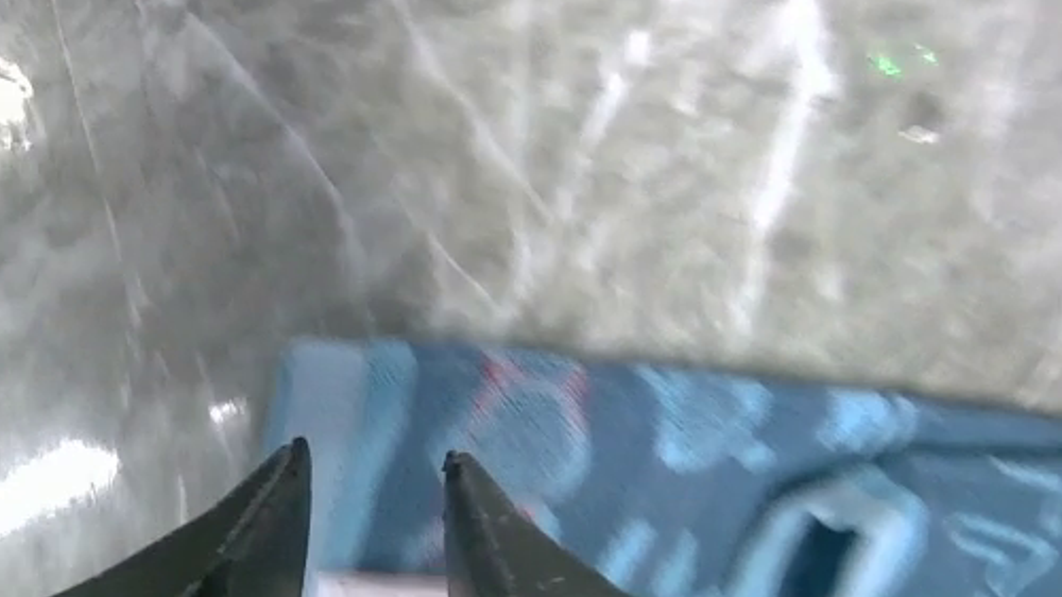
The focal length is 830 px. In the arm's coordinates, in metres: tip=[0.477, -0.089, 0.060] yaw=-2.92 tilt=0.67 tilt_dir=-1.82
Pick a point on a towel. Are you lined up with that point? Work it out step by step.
Towel: pixel (735, 500)
Where the gripper would land if it went straight down: (328, 404)
Gap right in the picture ≈ 0.112 m
Gap up in the picture ≈ -0.040 m
Picture right, in the arm's axes = (cos(yaw), sin(yaw)) = (cos(-2.92), sin(-2.92)) = (-0.976, -0.220)
Picture up, in the arm's axes = (-sin(yaw), cos(yaw)) = (0.220, -0.976)
Move = gap right · picture right + gap up · picture up = 0.112 · (-0.976, -0.220) + (-0.040) · (0.220, -0.976) = (-0.118, 0.014) m
New position = tip + move = (0.477, -0.089) + (-0.118, 0.014) = (0.359, -0.075) m
Length of the move = √((-0.118)² + 0.014²) = 0.119 m
Lined up (within 0.02 m)? 0.119 ≥ 0.02, so no
